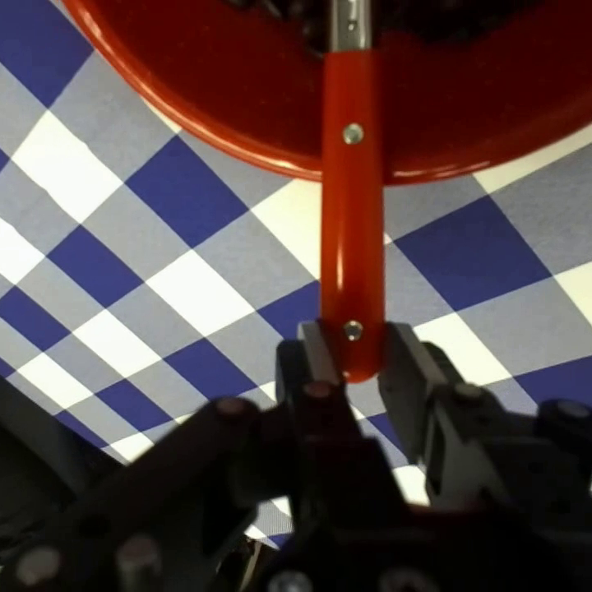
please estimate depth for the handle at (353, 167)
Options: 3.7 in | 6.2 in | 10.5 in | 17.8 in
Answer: 6.2 in
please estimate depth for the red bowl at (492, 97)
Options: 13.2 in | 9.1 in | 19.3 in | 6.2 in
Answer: 6.2 in
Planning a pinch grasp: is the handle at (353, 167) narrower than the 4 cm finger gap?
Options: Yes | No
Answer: Yes
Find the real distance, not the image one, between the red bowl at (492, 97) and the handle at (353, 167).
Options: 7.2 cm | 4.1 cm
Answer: 4.1 cm
